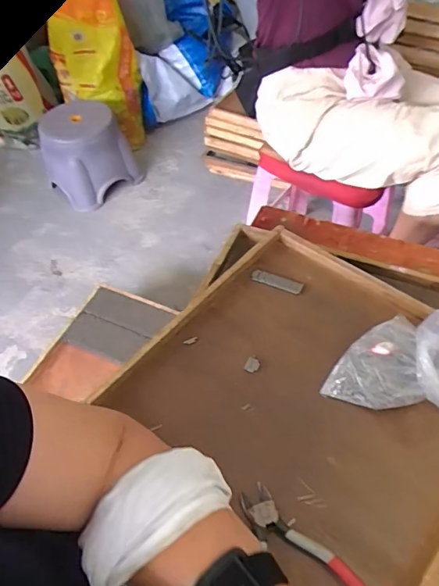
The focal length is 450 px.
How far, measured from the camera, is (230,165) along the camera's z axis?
160.6cm

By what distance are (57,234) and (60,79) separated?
597mm

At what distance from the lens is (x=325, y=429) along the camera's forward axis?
53.1 cm

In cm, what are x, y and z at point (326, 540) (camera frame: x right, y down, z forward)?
(11.0, 25.5, 46.4)

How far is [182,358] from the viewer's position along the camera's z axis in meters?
0.600

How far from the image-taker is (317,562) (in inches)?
17.39

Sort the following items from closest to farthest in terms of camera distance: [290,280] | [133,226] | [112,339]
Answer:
[290,280]
[112,339]
[133,226]

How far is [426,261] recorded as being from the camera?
72.5cm

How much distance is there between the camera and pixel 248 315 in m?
0.636

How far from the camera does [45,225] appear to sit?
158.2 centimetres

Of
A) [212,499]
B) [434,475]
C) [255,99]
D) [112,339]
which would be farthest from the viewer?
[112,339]

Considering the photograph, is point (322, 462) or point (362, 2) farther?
point (362, 2)

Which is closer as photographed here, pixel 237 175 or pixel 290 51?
pixel 290 51

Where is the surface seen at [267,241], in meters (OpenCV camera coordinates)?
(0.076, -0.080, 0.707)

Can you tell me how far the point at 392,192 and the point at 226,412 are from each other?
89.9 cm

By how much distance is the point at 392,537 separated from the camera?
0.460 m

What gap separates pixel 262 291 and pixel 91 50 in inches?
49.46

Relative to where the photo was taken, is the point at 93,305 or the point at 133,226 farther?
the point at 133,226

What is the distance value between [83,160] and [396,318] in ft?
4.118

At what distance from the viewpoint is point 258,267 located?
0.693m

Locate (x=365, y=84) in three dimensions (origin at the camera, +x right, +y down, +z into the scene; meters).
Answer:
(0.281, -0.399, 0.862)

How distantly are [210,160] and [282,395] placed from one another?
1.249 metres

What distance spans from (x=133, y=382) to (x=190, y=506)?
0.315m
